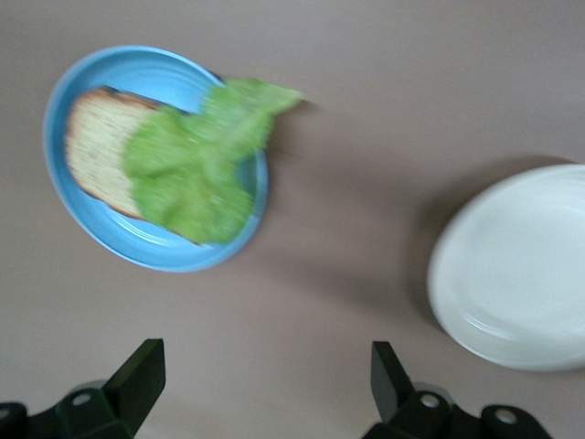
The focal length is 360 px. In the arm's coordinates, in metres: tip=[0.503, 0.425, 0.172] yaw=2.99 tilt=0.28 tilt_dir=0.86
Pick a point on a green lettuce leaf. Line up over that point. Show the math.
Green lettuce leaf: pixel (196, 165)
Where the gripper would land: (309, 219)
Gap right in the picture ≈ -0.081 m
Gap up in the picture ≈ 0.060 m
Picture right, in the arm's axes = (cos(yaw), sin(yaw)) = (cos(2.99), sin(2.99)) = (-0.989, 0.151)
Picture up, in the arm's axes = (-sin(yaw), cos(yaw)) = (-0.151, -0.989)
Move = gap right × picture right + gap up × picture up = -0.081 × (-0.989, 0.151) + 0.060 × (-0.151, -0.989) = (0.071, -0.072) m
New position = tip + move = (0.503, 0.425) + (0.071, -0.072) = (0.574, 0.353) m
Length of the move = √(0.071² + (-0.072)²) = 0.101 m
Lined up before moving (within 0.02 m)? 0.101 ≥ 0.02, so no
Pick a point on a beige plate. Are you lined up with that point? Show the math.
Beige plate: pixel (515, 265)
Where the gripper would land: (309, 219)
Gap right in the picture ≈ 0.184 m
Gap up in the picture ≈ -0.035 m
Picture right, in the arm's axes = (cos(yaw), sin(yaw)) = (cos(2.99), sin(2.99)) = (-0.989, 0.151)
Picture up, in the arm's axes = (-sin(yaw), cos(yaw)) = (-0.151, -0.989)
Move = gap right × picture right + gap up × picture up = 0.184 × (-0.989, 0.151) + (-0.035) × (-0.151, -0.989) = (-0.177, 0.062) m
New position = tip + move = (0.503, 0.425) + (-0.177, 0.062) = (0.326, 0.487) m
Length of the move = √((-0.177)² + 0.062²) = 0.188 m
Lined up (within 0.02 m)? 0.188 ≥ 0.02, so no
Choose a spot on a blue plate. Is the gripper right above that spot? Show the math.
Blue plate: pixel (156, 73)
Where the gripper would land: (309, 219)
Gap right in the picture ≈ -0.128 m
Gap up in the picture ≈ 0.127 m
Picture right, in the arm's axes = (cos(yaw), sin(yaw)) = (cos(2.99), sin(2.99)) = (-0.989, 0.151)
Picture up, in the arm's axes = (-sin(yaw), cos(yaw)) = (-0.151, -0.989)
Move = gap right × picture right + gap up × picture up = -0.128 × (-0.989, 0.151) + 0.127 × (-0.151, -0.989) = (0.107, -0.145) m
New position = tip + move = (0.503, 0.425) + (0.107, -0.145) = (0.610, 0.280) m
Length of the move = √(0.107² + (-0.145)²) = 0.180 m
Lined up (within 0.02 m)? 0.180 ≥ 0.02, so no
